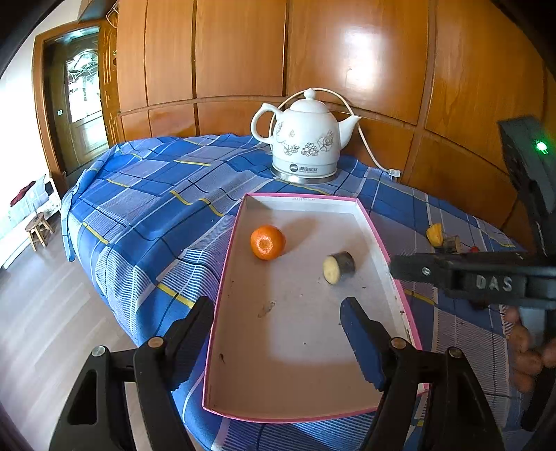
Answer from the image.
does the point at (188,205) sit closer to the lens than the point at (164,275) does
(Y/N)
N
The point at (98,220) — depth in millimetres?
approx. 327 mm
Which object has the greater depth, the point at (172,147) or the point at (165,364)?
the point at (172,147)
